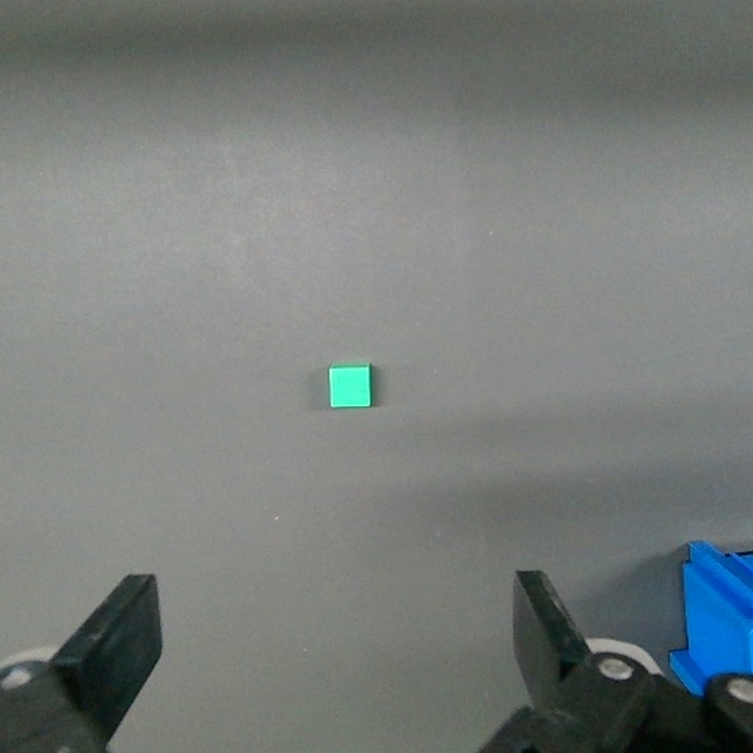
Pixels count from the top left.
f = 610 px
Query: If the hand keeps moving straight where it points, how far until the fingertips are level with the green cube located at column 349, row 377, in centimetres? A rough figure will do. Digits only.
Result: 39
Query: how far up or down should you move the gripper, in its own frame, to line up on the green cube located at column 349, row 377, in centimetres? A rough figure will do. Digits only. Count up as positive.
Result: 3
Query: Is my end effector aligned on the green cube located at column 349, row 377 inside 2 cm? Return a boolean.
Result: false
